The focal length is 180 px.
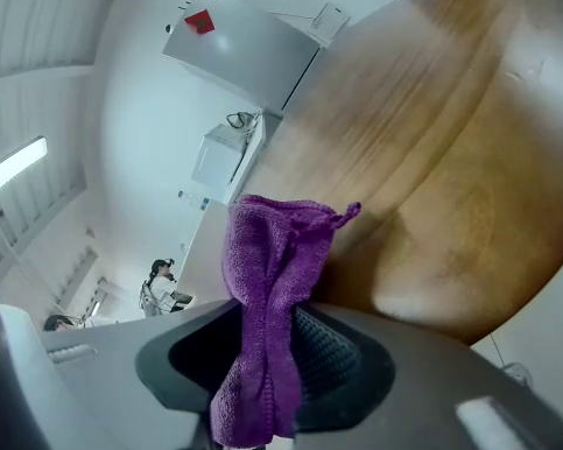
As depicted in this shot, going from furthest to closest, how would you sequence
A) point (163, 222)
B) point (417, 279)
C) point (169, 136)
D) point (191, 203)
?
point (163, 222) > point (169, 136) > point (191, 203) > point (417, 279)

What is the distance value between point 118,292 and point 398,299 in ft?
18.807

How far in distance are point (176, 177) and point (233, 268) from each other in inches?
89.48

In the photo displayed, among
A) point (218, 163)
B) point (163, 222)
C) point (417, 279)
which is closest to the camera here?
point (417, 279)

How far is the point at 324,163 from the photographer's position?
0.614 ft

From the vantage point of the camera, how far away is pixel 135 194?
6.451 ft

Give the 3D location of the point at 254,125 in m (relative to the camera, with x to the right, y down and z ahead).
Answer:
(-0.195, -0.748, 1.194)

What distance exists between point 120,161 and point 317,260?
2705mm

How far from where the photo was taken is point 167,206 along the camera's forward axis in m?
2.148

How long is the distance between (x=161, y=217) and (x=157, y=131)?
1.256 m

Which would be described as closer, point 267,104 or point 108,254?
point 267,104

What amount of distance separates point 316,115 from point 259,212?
0.247m

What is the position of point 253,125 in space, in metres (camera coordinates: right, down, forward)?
(-0.209, -0.770, 1.228)

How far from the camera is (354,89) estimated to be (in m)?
0.180

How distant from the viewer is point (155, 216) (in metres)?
2.230

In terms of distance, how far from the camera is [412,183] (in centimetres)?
8.9

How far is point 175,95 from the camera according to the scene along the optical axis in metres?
1.299

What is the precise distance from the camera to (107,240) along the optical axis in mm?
2495

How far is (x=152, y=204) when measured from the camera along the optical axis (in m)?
2.099

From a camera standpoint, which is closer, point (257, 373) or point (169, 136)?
point (257, 373)

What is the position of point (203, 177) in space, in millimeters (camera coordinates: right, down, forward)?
(-503, -304, 1046)

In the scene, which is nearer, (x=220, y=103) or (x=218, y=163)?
(x=218, y=163)

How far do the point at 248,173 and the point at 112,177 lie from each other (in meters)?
2.470
